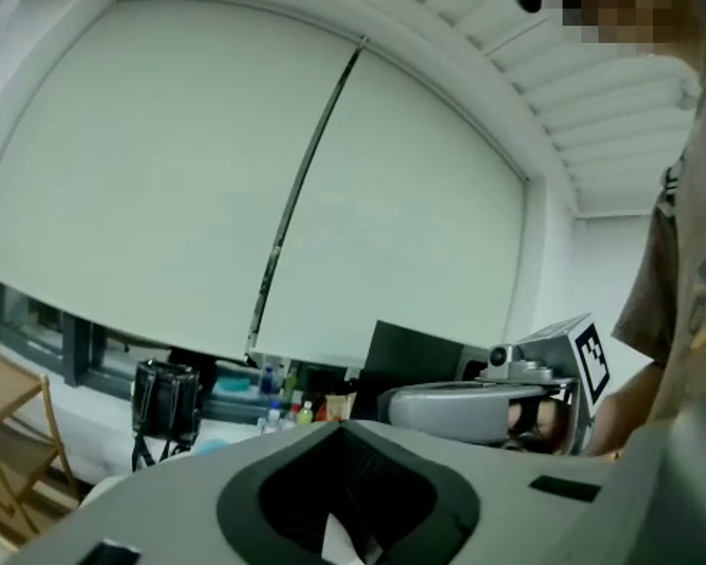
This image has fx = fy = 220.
Of the spot at 198,419 and the spot at 505,142, which lies nearer to the camera?
The spot at 198,419.
the spot at 386,138 further than 70 cm from cam
(Y/N)
Y.
The spot at 505,132 — depth? (Unit: centimetres) A rough figure will do.
Around 130 cm.
I'm trying to tell which is farther from the camera, the spot at 375,227 or the spot at 214,264.
The spot at 375,227.
How far is the spot at 505,142 away from the spot at 386,108? (Unit: centimetres) A rough figure will do.
Around 110 cm.
